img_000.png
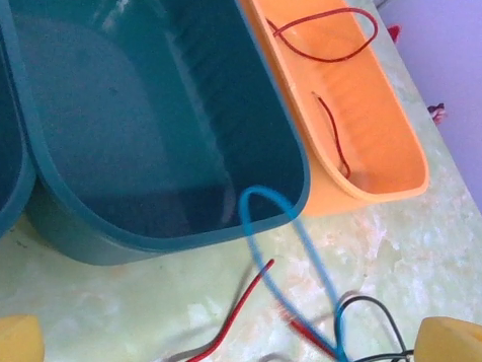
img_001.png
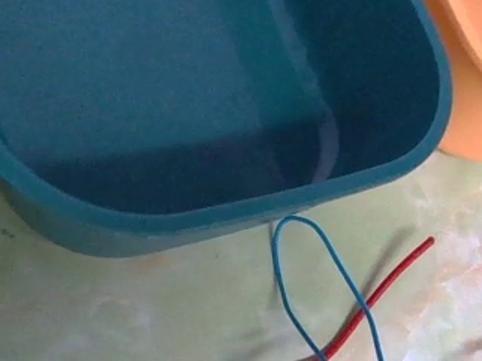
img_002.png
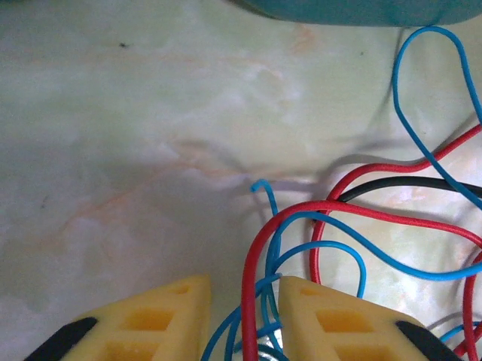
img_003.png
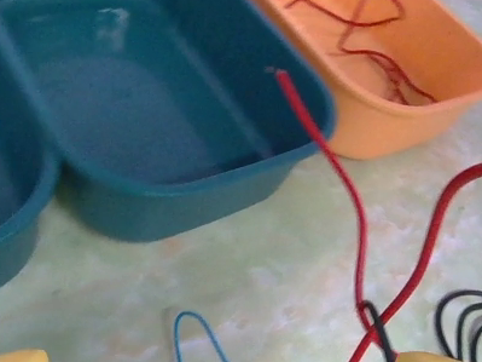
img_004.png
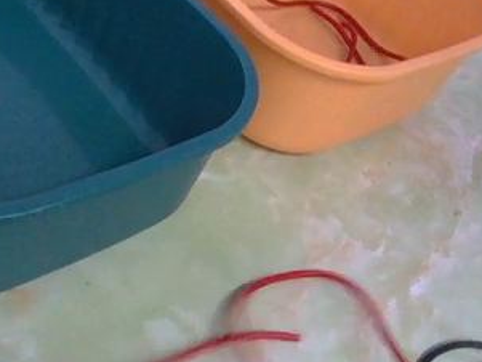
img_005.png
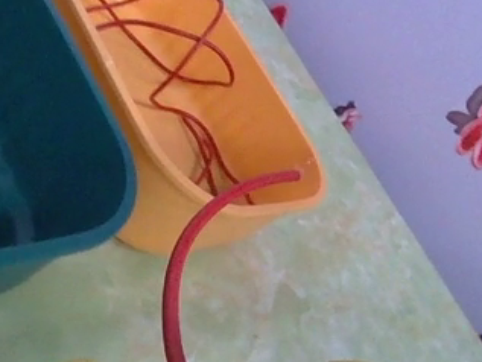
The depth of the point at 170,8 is 45 centimeters.
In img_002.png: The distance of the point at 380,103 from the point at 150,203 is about 10 centimeters.
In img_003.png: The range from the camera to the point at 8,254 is 19 centimeters.
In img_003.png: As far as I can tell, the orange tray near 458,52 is 39 centimeters from the camera.
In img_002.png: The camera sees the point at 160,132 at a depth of 9 centimeters.
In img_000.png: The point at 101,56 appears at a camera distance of 26 centimeters.
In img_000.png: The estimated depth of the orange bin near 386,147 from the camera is 39 centimeters.
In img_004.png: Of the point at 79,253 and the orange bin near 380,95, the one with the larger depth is the orange bin near 380,95.
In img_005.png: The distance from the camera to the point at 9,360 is 23 centimeters.
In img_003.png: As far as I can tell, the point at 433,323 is 29 centimeters from the camera.
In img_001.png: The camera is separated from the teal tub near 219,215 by 16 centimeters.
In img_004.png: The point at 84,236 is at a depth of 21 centimeters.
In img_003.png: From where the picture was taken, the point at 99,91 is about 31 centimeters away.
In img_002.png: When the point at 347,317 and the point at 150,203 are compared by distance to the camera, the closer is the point at 347,317.
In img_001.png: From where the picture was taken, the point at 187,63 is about 25 centimeters away.
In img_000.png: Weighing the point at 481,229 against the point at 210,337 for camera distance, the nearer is the point at 210,337.
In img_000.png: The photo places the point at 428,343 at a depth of 9 centimeters.
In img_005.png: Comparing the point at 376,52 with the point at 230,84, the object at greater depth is the point at 376,52.
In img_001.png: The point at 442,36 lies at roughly 23 centimeters from the camera.
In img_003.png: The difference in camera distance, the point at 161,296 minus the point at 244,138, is -8 centimeters.
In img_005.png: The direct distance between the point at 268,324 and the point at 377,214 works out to 27 centimeters.
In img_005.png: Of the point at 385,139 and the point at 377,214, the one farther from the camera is the point at 385,139.
